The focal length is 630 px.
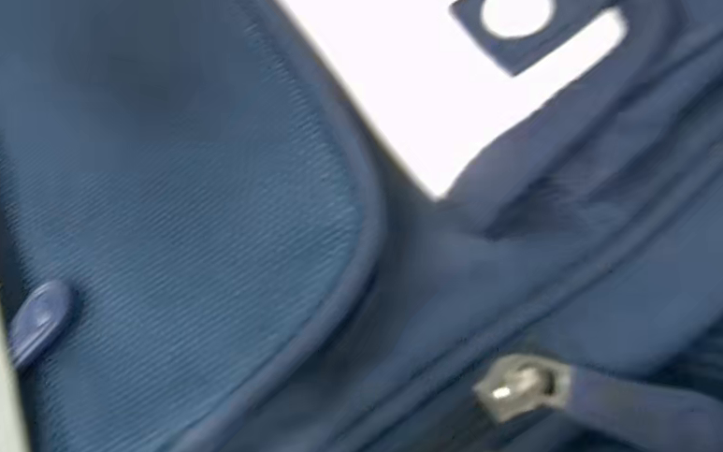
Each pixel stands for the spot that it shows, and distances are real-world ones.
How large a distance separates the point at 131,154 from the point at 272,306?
61 mm

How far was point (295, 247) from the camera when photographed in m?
0.140

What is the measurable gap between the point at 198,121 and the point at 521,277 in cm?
8.7

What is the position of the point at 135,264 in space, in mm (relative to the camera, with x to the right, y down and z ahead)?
(-57, 8, 155)

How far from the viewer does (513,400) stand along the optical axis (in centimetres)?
13.6

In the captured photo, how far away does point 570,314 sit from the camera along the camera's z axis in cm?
13.9

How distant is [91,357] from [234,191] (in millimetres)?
50

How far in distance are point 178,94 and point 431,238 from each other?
0.256 feet

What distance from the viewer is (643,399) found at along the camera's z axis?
0.428 ft

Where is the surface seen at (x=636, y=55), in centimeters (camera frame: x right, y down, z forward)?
(5.7, -3.4, 13.5)

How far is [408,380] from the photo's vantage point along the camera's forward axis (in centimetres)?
14.2

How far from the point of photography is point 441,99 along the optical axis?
144 mm

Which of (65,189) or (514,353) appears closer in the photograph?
(514,353)

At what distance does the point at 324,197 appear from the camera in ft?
0.463

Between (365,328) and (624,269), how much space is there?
55 mm

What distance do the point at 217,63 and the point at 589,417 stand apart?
11.6 cm

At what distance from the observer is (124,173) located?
164 millimetres

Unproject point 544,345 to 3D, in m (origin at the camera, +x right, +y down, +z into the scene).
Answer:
(0.037, 0.022, 0.139)

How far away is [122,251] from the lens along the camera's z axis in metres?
0.157
